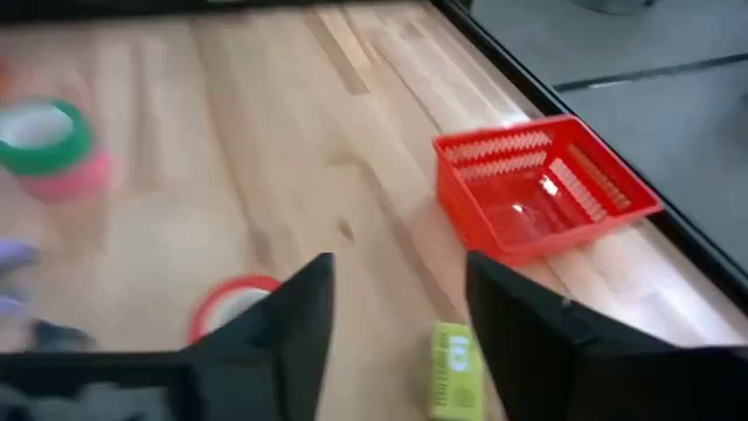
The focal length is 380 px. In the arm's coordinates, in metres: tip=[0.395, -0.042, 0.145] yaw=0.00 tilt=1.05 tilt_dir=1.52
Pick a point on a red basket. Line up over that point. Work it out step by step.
Red basket: at (539, 191)
Where the gripper would land: (367, 405)
Offset right in the image ≈ 0.162 m
Offset up in the image ≈ 0.187 m
Image right, in the arm's axes = (cos(yaw), sin(yaw)) = (cos(0.00), sin(0.00)) = (1.000, 0.000)
Image up, in the arm's axes = (-sin(yaw), cos(yaw)) = (0.000, 1.000)
Move = offset right * image right + offset up * image up = 0.162 * (1.000, 0.000) + 0.187 * (0.000, 1.000) = (0.162, 0.187) m
Goal = tip + move = (0.395, -0.042) + (0.162, 0.187) = (0.557, 0.145) m
Length of the move = sqrt(0.162^2 + 0.187^2) = 0.247 m
Lined up before moving (within 0.02 m)? 0.247 >= 0.02, so no
